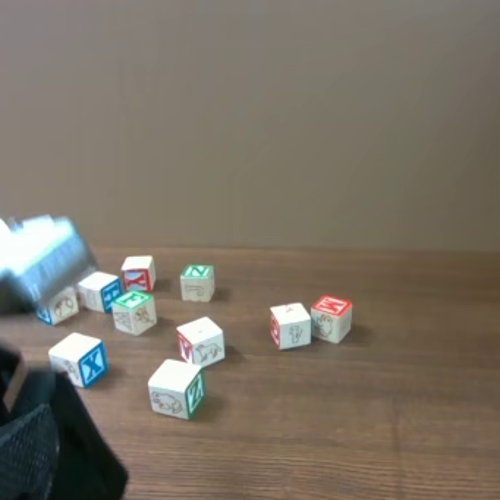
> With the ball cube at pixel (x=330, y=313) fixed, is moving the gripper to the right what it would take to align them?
yes
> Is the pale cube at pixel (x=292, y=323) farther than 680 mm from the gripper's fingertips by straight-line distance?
no
